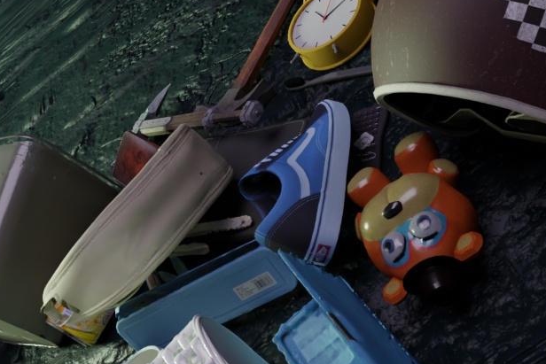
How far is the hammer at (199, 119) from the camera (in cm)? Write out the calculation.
Edges: (124, 134), (262, 114)
Real size across the line of sight ≈ 18.4 cm
Size in the image = √((262 - 124)² + (134 - 114)²) = 139 px
Focal length ≈ 810 px
Distance = focal length · real size / size in the image = 810 · 18.4 / 139 = 107.2 cm
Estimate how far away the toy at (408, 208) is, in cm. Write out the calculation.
Edges: (396, 146), (458, 296)
Real size across the line of sight ≈ 14.5 cm
Size in the image = √((458 - 396)² + (296 - 146)²) = 162 px
Distance = focal length · real size / size in the image = 810 · 14.5 / 162 = 72.5 cm
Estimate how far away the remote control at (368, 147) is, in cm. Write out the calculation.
Edges: (360, 109), (357, 179)
Real size across the line of sight ≈ 7.6 cm
Size in the image = √((360 - 357)² + (179 - 109)²) = 70 px
Distance = focal length · real size / size in the image = 810 · 7.6 / 70 = 87.9 cm
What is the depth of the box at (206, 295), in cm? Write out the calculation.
Edges: (121, 337), (283, 260)
Real size across the line of sight ≈ 18.8 cm
Size in the image = √((283 - 121)² + (337 - 260)²) = 179 px
Distance = focal length · real size / size in the image = 810 · 18.8 / 179 = 85.1 cm
